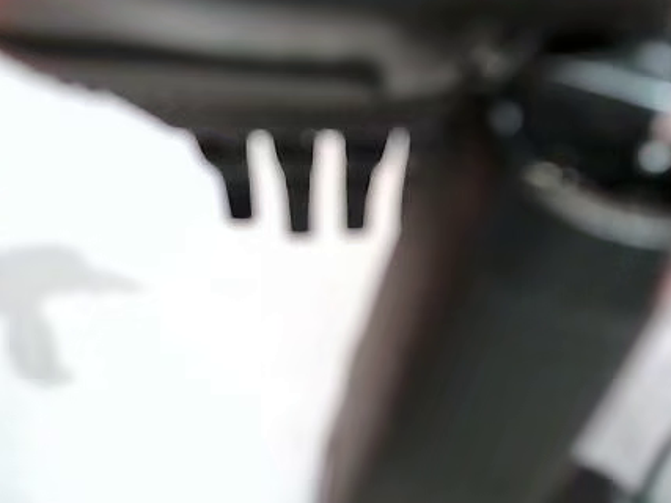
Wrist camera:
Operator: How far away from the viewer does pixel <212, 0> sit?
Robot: 4.9 centimeters
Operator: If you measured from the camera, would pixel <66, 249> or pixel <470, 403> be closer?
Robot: pixel <470, 403>
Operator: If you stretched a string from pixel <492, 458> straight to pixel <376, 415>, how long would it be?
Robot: 2.6 centimeters
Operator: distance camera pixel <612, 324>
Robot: 7.8 centimeters
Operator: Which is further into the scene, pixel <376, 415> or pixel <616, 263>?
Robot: pixel <376, 415>
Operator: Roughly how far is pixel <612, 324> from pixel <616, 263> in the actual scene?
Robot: 1.3 centimeters
